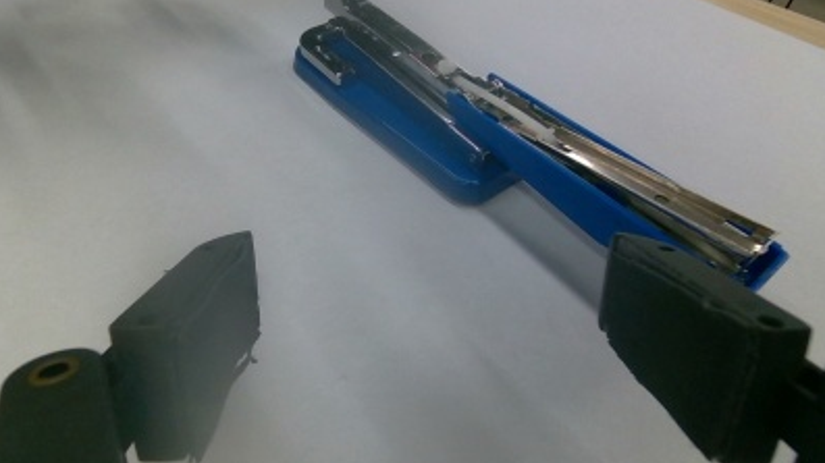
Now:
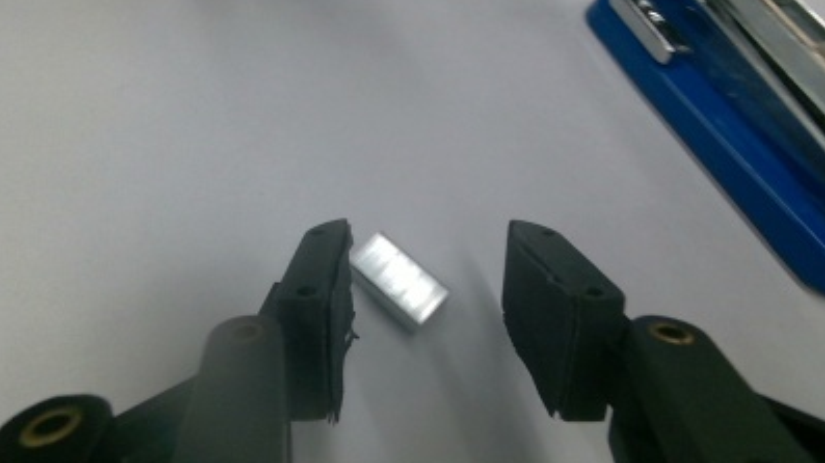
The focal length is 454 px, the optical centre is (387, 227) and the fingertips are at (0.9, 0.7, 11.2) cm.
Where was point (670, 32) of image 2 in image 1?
[337, 64]
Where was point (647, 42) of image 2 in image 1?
[327, 74]
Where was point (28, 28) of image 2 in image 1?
out of view
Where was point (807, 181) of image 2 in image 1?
[435, 133]
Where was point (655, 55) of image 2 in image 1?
[334, 81]
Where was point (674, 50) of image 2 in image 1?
[342, 75]
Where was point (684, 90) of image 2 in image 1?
[357, 97]
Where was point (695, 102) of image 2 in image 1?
[365, 104]
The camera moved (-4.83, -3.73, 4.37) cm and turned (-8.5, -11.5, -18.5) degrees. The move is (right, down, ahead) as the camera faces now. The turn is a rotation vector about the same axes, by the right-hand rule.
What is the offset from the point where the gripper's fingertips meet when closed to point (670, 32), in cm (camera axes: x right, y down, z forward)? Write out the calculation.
Match in image 1: (337, 64)
Lens distortion: small
Corrected for the turn = (337, 64) rotated by (8.5, 11.5, 18.5) degrees = (497, -11)
Shift in x = 497 - 670 = -173 px
Pixels from centre = 497 - 387 = 110 px
Depth = (focal length * move right - pixels from centre * move ahead) / shift = (454 * (-4.83) - 110 * 4.37) / (-173) = (-2192.82 - 480.7) / (-173) = -2673.52 / (-173) = 15.5 cm
Right of the camera = (x - centre x) * depth / focal length = (670 - 387) * 15.5 / 454 = 9.7 cm
Down from the camera = (y - centre y) * depth / focal length = (32 - 227) * 15.5 / 454 = -6.7 cm
Offset = (right, down, depth) - fingertips = (9.7, -6.7, 15.5) - (0.9, 0.7, 11.2) = (8.8, -7.4, 4.3) cm
Between the fingers? no
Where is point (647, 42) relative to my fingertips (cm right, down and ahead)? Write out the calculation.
Match in image 1: (327, 74)
Lens distortion: small
Corrected for the turn = (327, 74) rotated by (8.5, 11.5, 18.5) degrees = (483, -3)
Shift in x = 483 - 647 = -164 px
Pixels from centre = 483 - 387 = 96 px
Depth = (focal length * move right - pixels from centre * move ahead) / shift = (454 * (-4.83) - 96 * 4.37) / (-164) = (-2192.82 - 419.52) / (-164) = -2612.34 / (-164) = 15.9 cm
Right of the camera ~ 9.2 cm
Down from the camera ~ -6.6 cm
Offset = (right, down, depth) - fingertips = (9.2, -6.6, 15.9) - (0.9, 0.7, 11.2) = (8.3, -7.3, 4.7) cm
Between the fingers? no
